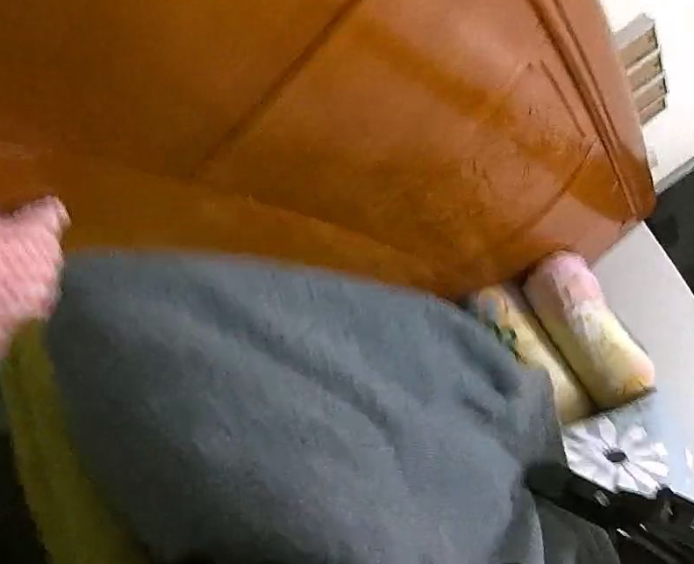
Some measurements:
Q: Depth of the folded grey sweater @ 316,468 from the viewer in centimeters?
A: 10.9 cm
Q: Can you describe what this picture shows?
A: A tilted, slightly blurry close-up shows soft grey cloth in front of a shiny orange-brown panel, with pink fabric at the left, rolled pastel items at the right, and part of a black gripper in the lower right corner.
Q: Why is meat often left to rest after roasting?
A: Resting helps the meat keep more of its juices when it is sliced.
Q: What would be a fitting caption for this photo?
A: A grey piece of fabric in front of a glossy orange-brown surface.
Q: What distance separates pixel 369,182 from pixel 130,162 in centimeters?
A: 30.5 cm
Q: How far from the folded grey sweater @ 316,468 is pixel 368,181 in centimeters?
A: 57.9 cm
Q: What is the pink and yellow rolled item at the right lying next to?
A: It is lying next to another rolled, pale yellow item.
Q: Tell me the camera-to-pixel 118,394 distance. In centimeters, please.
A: 11.0 cm
